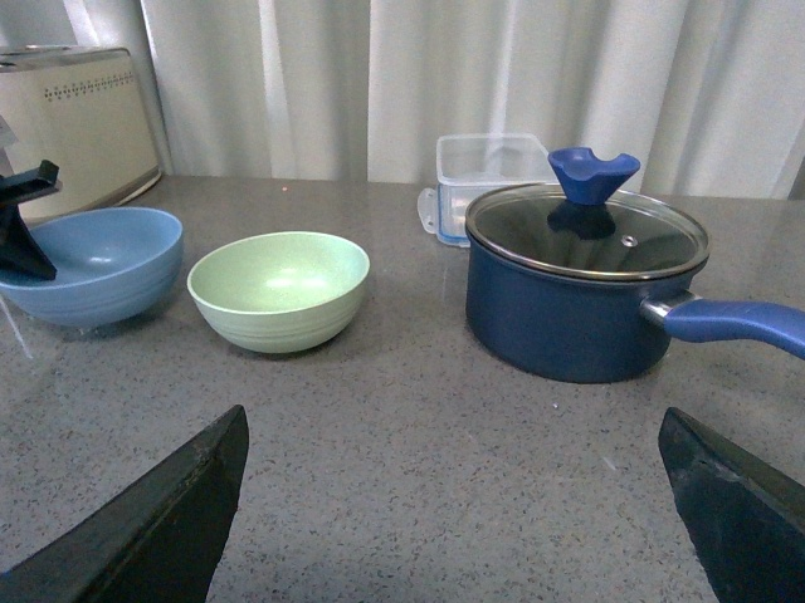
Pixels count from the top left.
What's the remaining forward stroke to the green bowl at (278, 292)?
30.7 cm
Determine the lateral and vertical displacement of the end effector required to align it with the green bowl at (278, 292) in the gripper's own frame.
11.7 cm to the left and 13.6 cm down
